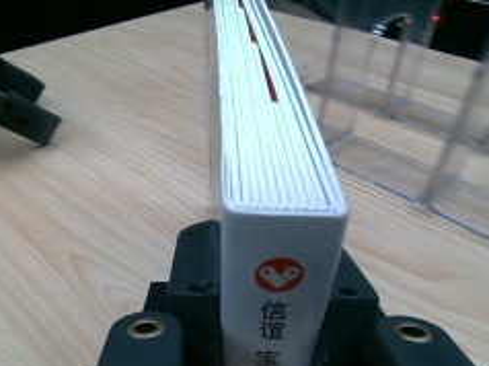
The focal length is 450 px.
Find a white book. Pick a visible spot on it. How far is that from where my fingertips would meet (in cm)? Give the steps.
Where the fingertips would meet: pixel (252, 272), depth ≈ 11.2 cm
White book: pixel (282, 198), depth ≈ 6.3 cm
Forward = object depth - fingertip depth = 6.3 - 11.2 = -4.9 cm
Right of the fingertips ≈ 0.0 cm
Down from the fingertips ≈ -1.3 cm
Distance = √(forward² + right² + down²) = √((-4.9)² + 0.0² + (-1.3)²) = 5.1 cm
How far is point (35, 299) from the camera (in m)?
0.215
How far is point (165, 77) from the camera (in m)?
0.422
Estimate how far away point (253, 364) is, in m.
0.079
